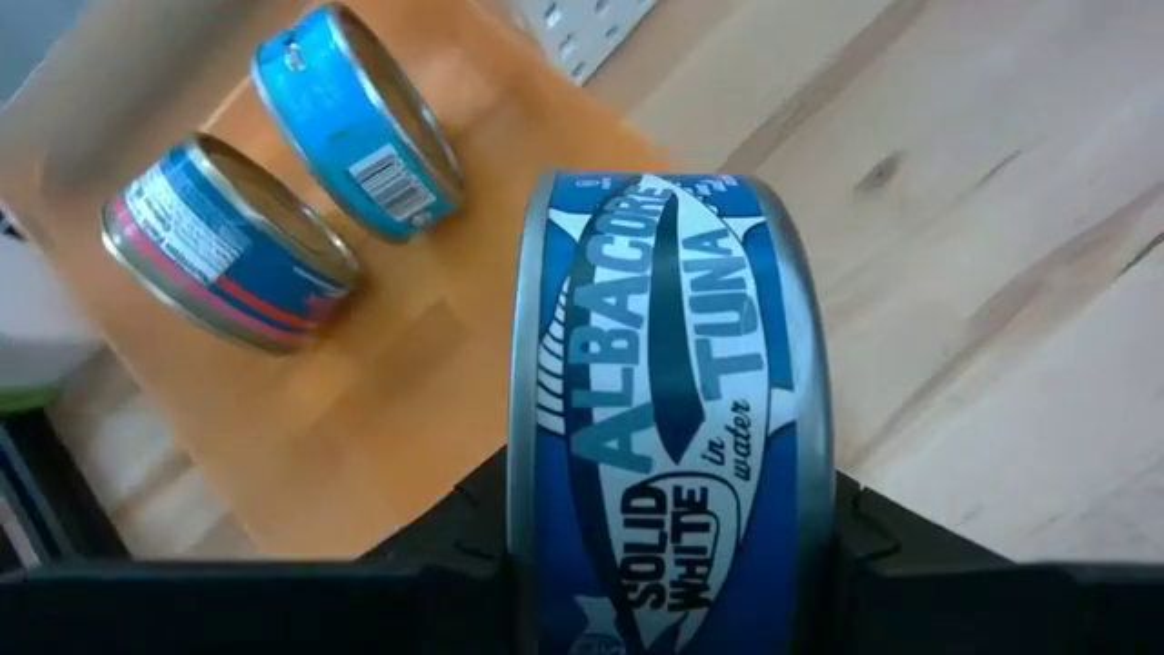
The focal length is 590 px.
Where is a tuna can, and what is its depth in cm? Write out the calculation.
Position in the image: (668, 492)
Endpoints: (510, 413), (830, 413)
Span in pixels = 830 − 510 = 320 px
Real span ≈ 3.5 cm
Distance = focal length × real span / span in pixels = 590 × 3.5 / 320 = 6.5 cm
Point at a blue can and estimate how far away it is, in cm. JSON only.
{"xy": [337, 91], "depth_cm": 18.5}
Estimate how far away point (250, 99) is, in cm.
29.3
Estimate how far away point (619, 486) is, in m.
0.061
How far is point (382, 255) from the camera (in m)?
0.269
